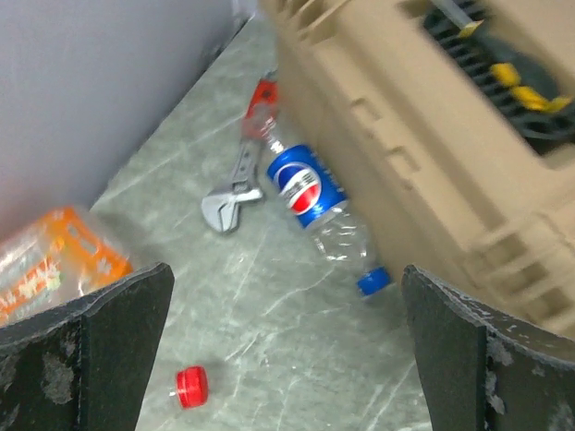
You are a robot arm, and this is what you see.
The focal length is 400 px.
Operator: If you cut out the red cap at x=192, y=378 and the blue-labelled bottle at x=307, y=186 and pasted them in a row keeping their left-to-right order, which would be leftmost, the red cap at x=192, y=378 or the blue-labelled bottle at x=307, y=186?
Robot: the red cap
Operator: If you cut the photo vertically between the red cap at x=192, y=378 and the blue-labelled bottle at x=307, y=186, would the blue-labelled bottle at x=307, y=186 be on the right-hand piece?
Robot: yes
